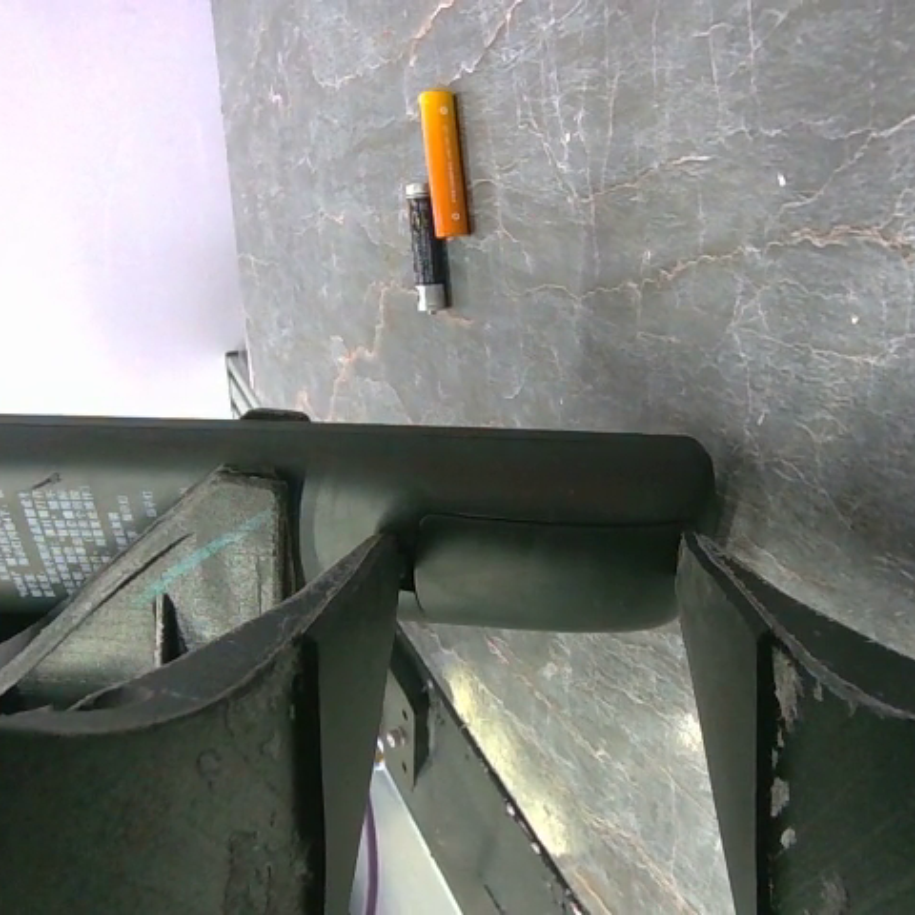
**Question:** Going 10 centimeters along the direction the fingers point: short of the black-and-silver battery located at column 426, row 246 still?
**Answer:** Yes.

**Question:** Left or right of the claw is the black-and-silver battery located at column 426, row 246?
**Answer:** left

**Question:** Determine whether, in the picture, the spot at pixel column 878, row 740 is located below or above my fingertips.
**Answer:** Below.

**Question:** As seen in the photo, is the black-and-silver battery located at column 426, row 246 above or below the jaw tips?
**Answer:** Above.

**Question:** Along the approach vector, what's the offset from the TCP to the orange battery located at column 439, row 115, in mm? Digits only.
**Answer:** 140

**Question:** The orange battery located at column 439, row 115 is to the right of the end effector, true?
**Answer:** No.

